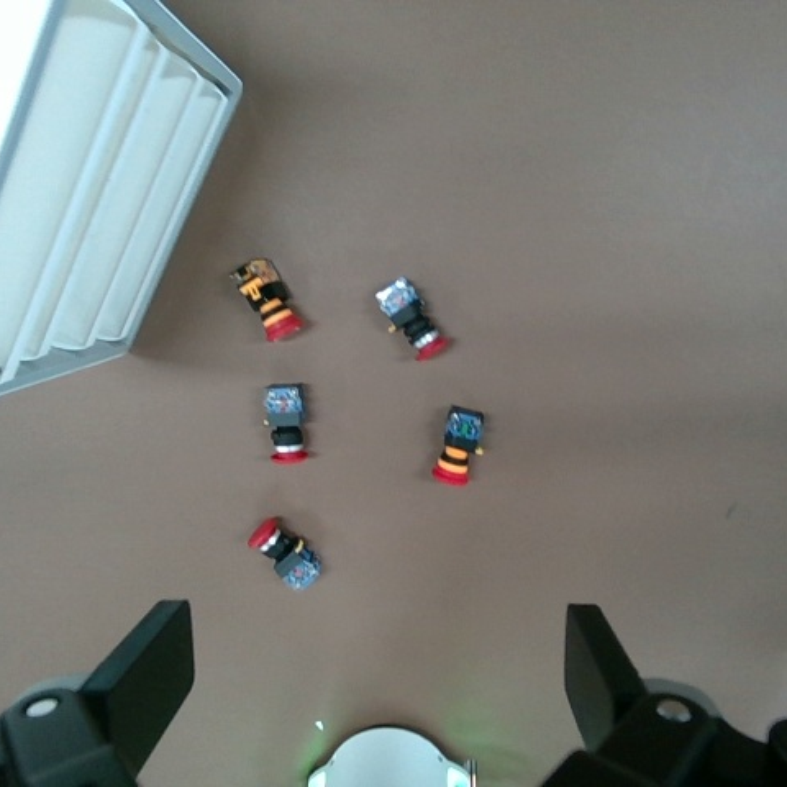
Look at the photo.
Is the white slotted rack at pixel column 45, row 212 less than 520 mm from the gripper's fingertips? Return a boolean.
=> True
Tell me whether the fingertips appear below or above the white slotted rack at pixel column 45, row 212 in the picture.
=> Below
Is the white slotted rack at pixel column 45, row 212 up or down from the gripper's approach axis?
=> Up
